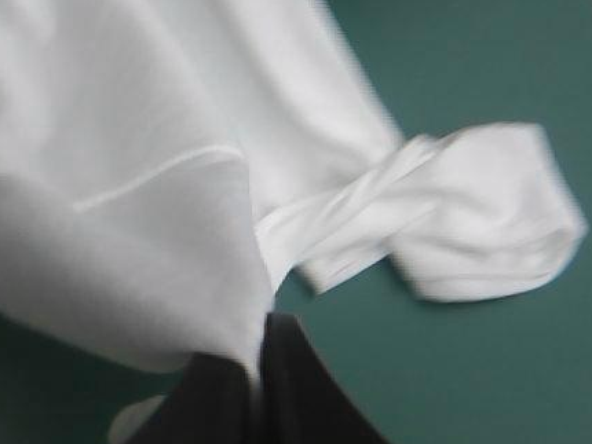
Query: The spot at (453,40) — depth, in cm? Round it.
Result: 55 cm
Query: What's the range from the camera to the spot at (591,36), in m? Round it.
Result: 0.60 m
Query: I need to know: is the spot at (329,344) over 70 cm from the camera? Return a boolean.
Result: false
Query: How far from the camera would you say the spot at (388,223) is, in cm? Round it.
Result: 44 cm
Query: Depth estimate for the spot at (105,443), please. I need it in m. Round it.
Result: 0.37 m
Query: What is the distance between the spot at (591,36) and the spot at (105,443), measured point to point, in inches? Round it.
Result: 20 in
